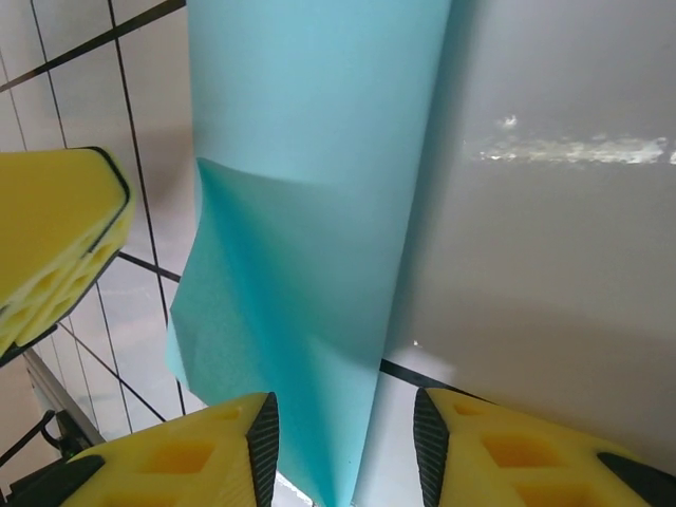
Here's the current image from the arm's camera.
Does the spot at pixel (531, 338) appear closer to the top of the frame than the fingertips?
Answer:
Yes.
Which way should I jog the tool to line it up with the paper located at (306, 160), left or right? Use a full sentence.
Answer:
To reach the paper located at (306, 160), the hand has to go left.
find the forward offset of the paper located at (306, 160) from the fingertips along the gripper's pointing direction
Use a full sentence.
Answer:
Along the tool axis, the paper located at (306, 160) sits beyond the tool tip by 0.041 metres.
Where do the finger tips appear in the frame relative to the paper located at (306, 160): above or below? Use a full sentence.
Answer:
The finger tips appear below the paper located at (306, 160) in the frame.
